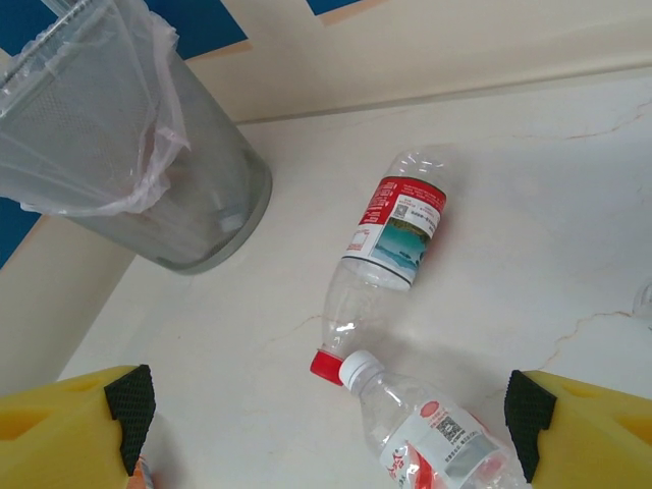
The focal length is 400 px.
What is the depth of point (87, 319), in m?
0.687
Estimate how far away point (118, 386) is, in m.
0.081
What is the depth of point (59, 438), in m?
0.064
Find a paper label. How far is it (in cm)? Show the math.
Position in the image: (394, 231)
Endpoints: (365, 211), (430, 239)
Size in the image = sqrt((430 - 365)^2 + (239 - 211)^2) = 71 px
Real size: about 6.4 cm
Depth = focal length * real size / size in the image = 400 * 6.4 / 71 = 36.1 cm
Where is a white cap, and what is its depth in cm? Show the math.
Position in the image: (361, 361)
Endpoints: (340, 378), (375, 357)
Size in the image = sqrt((375 - 340)^2 + (378 - 357)^2) = 41 px
Real size: about 3.1 cm
Depth = focal length * real size / size in the image = 400 * 3.1 / 41 = 30.2 cm
